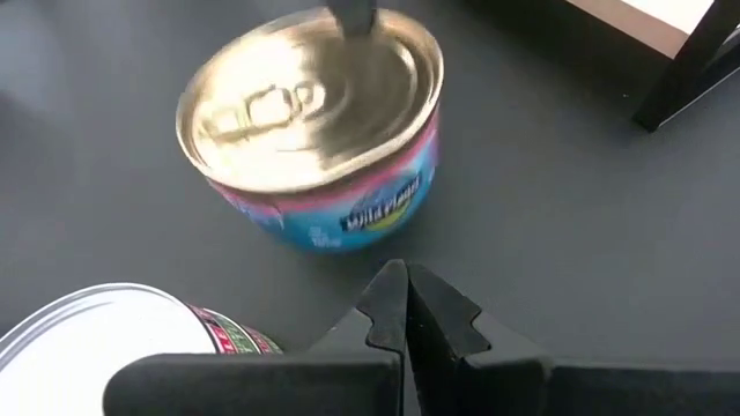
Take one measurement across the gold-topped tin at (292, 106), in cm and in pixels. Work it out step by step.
Actual span ≈ 8.7 cm
Endpoints: (186, 154), (435, 42)
Span in pixels = √((435 - 186)² + (154 - 42)²) = 273 px
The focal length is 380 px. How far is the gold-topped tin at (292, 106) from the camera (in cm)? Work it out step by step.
Distance from the camera = focal length × actual span / span in pixels = 380 × 8.7 / 273 = 12.1 cm
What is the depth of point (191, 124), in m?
0.119
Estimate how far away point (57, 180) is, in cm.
23.2
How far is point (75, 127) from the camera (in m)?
0.253
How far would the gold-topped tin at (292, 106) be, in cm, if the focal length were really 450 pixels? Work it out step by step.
Distance from the camera = focal length × actual span / span in pixels = 450 × 8.7 / 273 = 14.3 cm
